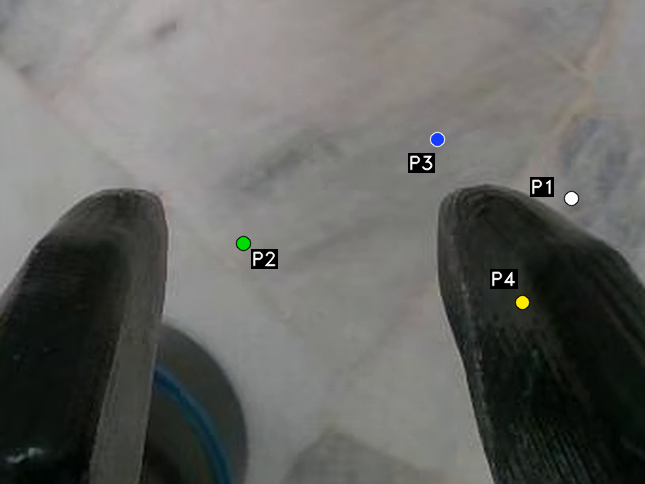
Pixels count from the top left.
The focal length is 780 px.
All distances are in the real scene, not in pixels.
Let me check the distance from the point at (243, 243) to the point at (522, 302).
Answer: 24.6 inches
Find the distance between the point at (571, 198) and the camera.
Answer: 25.0 inches
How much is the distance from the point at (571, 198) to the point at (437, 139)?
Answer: 4.5 inches
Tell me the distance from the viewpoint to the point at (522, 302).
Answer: 3.0 inches
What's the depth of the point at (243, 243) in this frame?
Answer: 27.4 inches
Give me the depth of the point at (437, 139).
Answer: 25.7 inches
